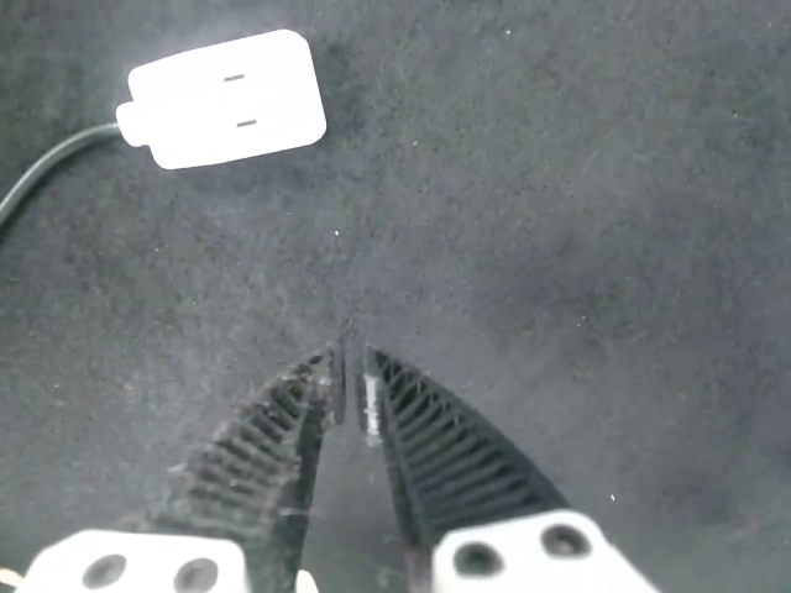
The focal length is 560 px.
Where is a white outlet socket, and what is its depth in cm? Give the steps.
Pixel: (224, 98)
Endpoints: (120, 126), (316, 82)
Apparent size = sqrt((316 - 120)**2 + (126 - 82)**2) = 201 px
Actual size ~ 5.8 cm
Distance = focal length * actual size / apparent size = 560 * 5.8 / 201 = 16.2 cm
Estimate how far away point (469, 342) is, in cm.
20.0
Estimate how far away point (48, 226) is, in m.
0.18
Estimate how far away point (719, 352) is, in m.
0.21
